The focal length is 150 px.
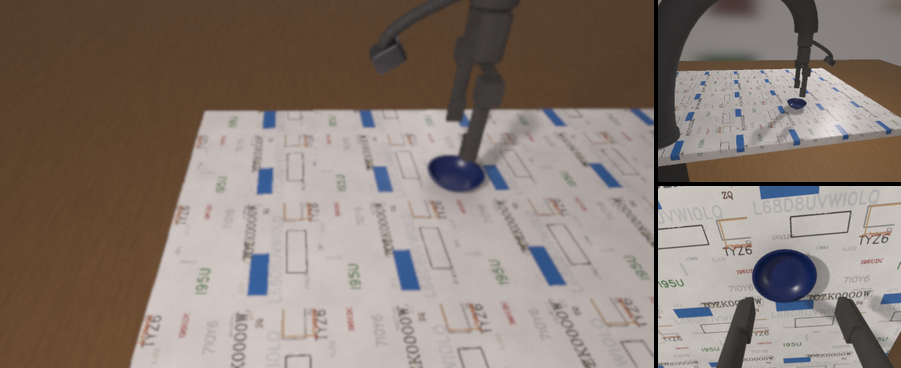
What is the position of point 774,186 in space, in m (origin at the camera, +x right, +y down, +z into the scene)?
(-0.005, -0.087, 0.146)

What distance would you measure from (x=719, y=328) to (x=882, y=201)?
286 millimetres

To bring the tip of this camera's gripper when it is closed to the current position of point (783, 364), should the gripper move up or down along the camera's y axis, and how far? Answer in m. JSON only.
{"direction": "down", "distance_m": 0.163}

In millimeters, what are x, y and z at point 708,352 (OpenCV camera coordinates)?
(-142, 151, 302)

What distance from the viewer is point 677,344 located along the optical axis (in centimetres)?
28.6

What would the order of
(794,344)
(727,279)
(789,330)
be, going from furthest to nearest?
(794,344), (789,330), (727,279)

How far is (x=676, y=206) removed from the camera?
15.5 cm

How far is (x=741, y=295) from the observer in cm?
22.1

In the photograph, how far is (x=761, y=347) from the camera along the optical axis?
0.962 ft

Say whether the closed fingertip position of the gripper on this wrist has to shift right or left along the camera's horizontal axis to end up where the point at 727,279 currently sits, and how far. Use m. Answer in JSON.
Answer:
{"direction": "left", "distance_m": 0.084}

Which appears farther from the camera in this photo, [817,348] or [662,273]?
[817,348]

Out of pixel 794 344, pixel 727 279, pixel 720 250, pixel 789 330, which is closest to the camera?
pixel 720 250

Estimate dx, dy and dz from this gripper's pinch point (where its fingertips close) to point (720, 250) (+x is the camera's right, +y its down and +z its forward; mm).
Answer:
(-86, -58, 42)

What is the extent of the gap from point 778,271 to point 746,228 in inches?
2.55

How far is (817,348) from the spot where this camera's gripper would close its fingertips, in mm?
205

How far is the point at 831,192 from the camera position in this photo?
0.149m

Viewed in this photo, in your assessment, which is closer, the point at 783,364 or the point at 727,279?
the point at 727,279

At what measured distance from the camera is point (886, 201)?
15.4 centimetres

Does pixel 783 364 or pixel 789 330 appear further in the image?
pixel 783 364

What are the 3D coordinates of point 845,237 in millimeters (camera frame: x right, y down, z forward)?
(75, -46, 174)

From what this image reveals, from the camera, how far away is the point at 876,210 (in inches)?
6.24

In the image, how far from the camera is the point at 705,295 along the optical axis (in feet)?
0.723

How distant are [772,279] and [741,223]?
3.08 inches

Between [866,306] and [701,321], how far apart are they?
0.266 metres

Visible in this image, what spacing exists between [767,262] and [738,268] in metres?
0.041

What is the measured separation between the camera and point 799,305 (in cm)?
23.3

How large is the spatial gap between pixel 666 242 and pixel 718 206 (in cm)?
7.8
